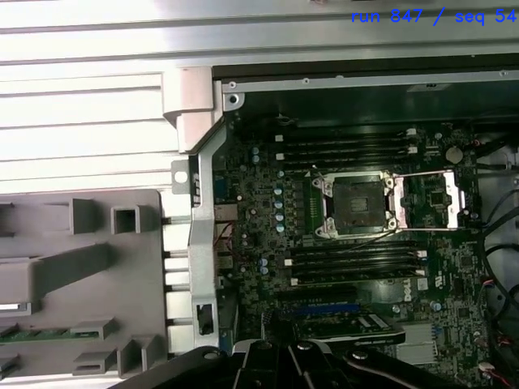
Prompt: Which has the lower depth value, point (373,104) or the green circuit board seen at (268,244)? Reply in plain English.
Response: Looks like point (373,104).

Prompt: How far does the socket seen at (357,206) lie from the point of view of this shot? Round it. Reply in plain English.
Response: The camera is 0.36 m from the socket seen at (357,206).

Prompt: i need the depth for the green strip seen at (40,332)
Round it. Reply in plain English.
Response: Roughly 0.36 m from the viewpoint.

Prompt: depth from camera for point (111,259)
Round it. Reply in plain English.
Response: The depth is 0.37 m.

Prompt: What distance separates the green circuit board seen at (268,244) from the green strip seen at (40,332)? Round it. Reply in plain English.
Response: Estimated: 0.27 m.

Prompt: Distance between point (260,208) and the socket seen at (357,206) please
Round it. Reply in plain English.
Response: It's about 0.11 m.

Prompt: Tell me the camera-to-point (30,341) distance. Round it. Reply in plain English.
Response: Its depth is about 0.34 m.

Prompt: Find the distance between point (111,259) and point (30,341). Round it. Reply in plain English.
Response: roughly 0.11 m

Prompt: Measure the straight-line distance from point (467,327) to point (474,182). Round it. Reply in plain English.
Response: They're about 0.17 m apart.

